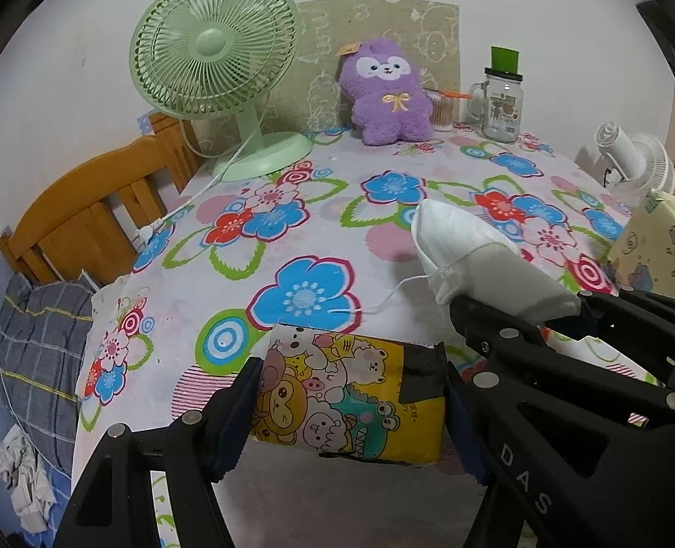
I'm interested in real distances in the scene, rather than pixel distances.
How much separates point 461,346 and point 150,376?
22.9cm

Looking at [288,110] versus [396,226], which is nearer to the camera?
[396,226]

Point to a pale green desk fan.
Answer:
(217, 56)

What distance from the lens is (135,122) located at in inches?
16.73

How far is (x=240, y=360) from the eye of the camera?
0.588 ft

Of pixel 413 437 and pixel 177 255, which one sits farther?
pixel 177 255

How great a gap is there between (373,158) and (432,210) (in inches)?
10.81

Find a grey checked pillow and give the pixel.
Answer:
[39,339]

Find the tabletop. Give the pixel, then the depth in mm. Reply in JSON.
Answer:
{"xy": [299, 243], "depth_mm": 260}

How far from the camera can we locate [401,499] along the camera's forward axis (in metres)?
0.106

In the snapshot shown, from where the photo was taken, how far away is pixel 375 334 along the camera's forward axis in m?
0.181

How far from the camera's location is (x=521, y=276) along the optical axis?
94 millimetres

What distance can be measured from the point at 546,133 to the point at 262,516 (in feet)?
2.930

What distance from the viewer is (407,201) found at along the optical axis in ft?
0.947

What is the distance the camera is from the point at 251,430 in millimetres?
91

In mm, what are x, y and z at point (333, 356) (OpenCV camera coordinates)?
(-2, 32, 106)

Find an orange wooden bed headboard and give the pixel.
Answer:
(84,211)

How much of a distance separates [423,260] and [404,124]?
1.151 feet

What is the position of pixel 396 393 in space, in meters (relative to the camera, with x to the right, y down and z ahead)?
(0.021, 0.042, 0.092)

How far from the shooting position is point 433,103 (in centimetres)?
42.9

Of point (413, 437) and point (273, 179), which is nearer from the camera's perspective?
point (413, 437)
